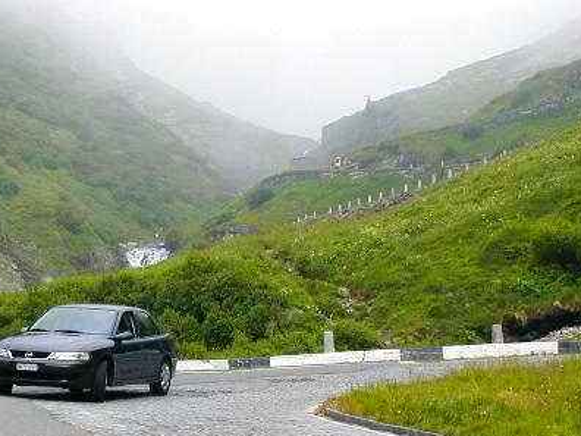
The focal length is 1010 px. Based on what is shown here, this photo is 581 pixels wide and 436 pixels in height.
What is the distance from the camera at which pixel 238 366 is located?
1315 inches

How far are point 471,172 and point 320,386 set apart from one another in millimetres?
52911

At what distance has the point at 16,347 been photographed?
16.7 meters

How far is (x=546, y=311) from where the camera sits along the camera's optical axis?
41.3m

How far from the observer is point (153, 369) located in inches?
760

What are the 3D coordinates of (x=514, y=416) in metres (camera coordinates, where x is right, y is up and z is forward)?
(3.09, -2.74, 14.14)

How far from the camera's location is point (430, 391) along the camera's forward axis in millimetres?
16751

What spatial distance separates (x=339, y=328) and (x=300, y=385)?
669 inches

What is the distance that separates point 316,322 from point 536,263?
10.6 m

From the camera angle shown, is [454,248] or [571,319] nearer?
[571,319]

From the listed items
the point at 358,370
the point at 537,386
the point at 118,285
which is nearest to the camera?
the point at 537,386

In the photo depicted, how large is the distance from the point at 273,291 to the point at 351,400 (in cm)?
2583

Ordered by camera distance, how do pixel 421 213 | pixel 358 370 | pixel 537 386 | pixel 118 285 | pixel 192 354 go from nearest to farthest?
1. pixel 537 386
2. pixel 358 370
3. pixel 192 354
4. pixel 118 285
5. pixel 421 213

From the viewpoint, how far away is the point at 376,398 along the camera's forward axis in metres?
16.5

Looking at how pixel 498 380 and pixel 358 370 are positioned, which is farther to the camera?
pixel 358 370

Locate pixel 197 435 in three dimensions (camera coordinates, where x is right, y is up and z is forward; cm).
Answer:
(-125, -291, 1348)

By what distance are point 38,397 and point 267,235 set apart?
4368 centimetres

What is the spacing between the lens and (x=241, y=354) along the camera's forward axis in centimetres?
3733

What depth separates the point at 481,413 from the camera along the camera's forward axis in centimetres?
1436

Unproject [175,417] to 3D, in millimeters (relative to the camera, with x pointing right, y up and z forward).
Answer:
(-1784, -3093, 15557)

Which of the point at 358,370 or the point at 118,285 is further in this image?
the point at 118,285

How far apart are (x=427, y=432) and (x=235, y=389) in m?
8.64

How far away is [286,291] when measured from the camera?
141ft
